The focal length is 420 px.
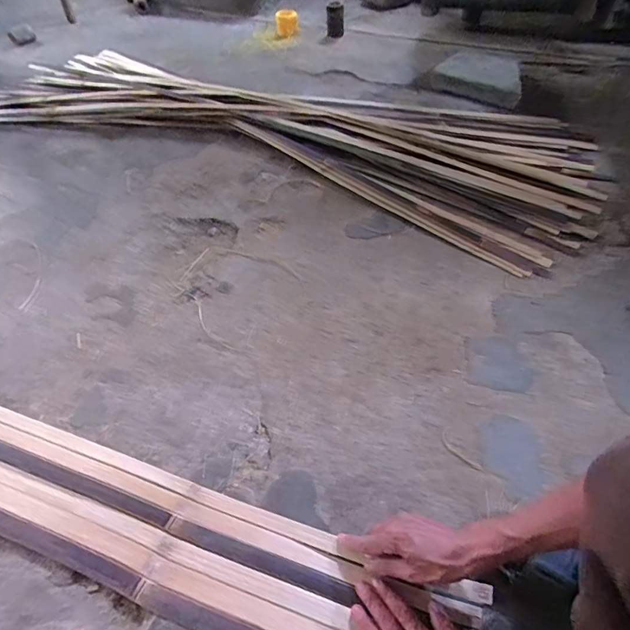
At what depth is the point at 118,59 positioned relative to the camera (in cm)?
162.0

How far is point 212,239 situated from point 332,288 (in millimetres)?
332

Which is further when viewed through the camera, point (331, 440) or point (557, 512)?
point (331, 440)

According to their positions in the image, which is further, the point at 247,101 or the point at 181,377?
the point at 247,101

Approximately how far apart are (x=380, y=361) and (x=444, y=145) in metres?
0.66

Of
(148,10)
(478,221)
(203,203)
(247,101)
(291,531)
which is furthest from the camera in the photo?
(148,10)

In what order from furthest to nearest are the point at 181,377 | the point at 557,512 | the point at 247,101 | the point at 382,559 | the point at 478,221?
1. the point at 247,101
2. the point at 478,221
3. the point at 181,377
4. the point at 382,559
5. the point at 557,512

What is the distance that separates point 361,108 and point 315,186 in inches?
13.42

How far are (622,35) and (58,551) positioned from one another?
1.92m

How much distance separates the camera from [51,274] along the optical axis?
0.92 metres

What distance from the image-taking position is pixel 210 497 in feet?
2.00

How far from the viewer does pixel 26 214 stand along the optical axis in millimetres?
1074

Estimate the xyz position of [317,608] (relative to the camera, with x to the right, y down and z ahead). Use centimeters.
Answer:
(0.3, 35.5, 52.3)

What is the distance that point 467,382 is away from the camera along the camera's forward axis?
70.4 cm

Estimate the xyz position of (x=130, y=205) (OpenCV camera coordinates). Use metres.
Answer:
(-0.477, -0.285, 1.073)

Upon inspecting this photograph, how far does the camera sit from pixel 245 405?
2.304 feet

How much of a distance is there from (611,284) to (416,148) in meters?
0.57

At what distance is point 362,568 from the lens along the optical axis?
0.54 metres

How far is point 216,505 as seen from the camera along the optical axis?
1.979 ft

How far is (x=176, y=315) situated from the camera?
0.83 m

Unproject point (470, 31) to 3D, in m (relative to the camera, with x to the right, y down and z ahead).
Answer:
(0.572, -1.047, 1.484)

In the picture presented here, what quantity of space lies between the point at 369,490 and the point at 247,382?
26.4cm

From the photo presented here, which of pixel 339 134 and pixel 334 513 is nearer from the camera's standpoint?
pixel 334 513
